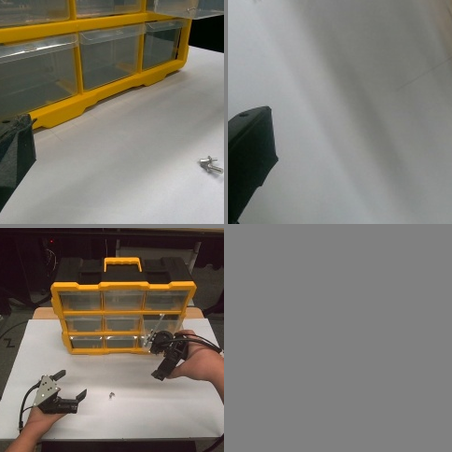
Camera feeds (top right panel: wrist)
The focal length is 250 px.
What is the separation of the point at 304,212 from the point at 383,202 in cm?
8.9

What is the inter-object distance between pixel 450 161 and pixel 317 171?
152 mm

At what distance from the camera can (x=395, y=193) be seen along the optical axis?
27.7 cm

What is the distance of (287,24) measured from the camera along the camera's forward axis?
9.67 inches

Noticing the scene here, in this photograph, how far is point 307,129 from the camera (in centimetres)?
26.0

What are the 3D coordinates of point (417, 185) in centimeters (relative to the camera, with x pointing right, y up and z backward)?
(8.9, -8.5, -27.8)

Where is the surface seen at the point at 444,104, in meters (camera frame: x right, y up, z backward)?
(0.117, 0.008, -0.269)

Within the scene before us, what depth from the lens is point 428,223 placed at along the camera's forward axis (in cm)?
28.5

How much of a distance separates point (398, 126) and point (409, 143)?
23mm

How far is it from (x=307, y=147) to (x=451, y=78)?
174 mm

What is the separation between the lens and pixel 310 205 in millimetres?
271

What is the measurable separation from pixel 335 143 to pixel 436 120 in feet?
0.377

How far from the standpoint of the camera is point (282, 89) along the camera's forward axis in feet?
0.829

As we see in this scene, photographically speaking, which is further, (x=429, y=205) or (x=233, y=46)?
(x=429, y=205)

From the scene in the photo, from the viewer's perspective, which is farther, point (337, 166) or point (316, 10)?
point (337, 166)

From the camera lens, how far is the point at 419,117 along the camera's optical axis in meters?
0.269

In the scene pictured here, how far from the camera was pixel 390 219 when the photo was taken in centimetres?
28.1

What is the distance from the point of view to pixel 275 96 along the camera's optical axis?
0.829ft

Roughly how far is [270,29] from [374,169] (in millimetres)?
180

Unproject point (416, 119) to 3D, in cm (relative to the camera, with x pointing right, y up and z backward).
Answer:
(8.4, -0.8, -26.9)
